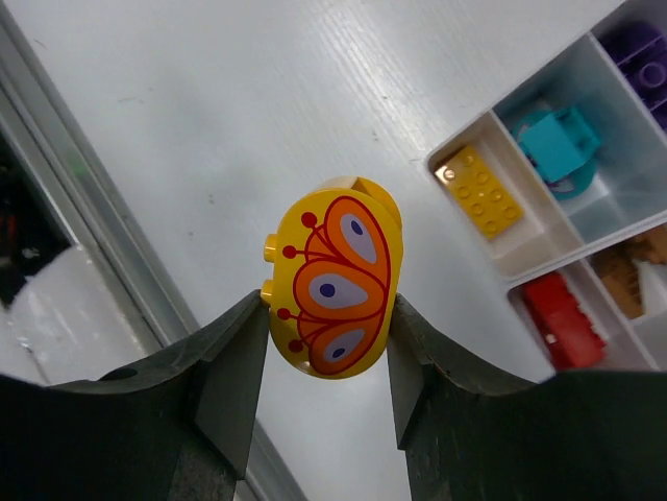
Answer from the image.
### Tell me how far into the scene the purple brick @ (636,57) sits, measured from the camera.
22.1 centimetres.

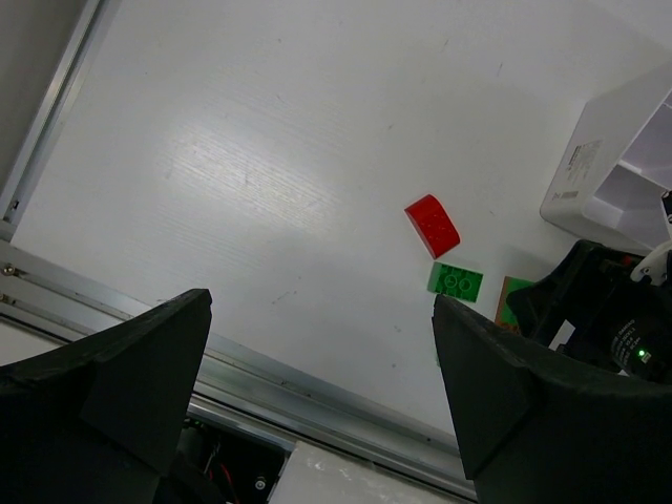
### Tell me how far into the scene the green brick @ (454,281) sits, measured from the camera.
42.3 centimetres.

